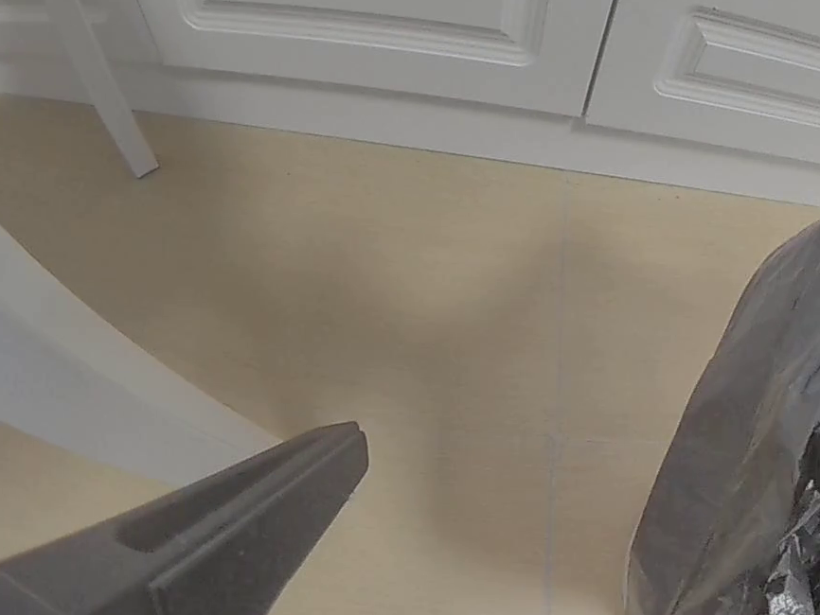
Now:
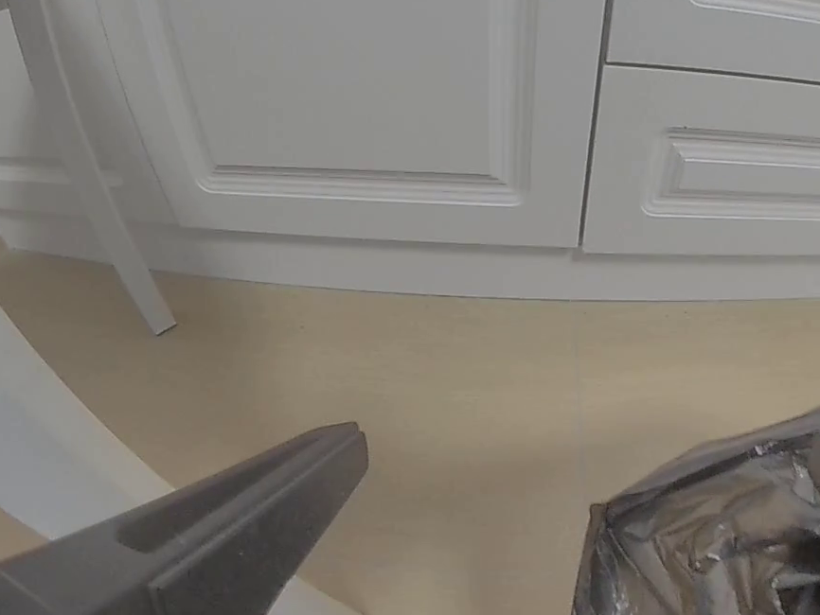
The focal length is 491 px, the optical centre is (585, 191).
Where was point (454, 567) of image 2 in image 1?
[428, 426]
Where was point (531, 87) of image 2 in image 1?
out of view
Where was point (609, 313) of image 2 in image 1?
[602, 188]
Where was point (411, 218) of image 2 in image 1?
[411, 68]
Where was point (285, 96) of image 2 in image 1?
out of view
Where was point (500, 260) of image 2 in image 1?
[499, 122]
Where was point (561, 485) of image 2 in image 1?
[537, 354]
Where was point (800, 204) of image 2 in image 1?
[814, 110]
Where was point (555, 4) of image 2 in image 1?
out of view
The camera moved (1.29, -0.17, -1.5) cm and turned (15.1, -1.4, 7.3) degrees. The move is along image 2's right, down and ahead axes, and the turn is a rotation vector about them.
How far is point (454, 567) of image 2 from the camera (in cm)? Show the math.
In image 1: (428, 426)
Lens distortion: too large to triangulate
Estimated depth ≈ 28.6 cm
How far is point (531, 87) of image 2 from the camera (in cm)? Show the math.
In image 1: out of view, so can't triangulate
Estimated depth ≈ 34.6 cm
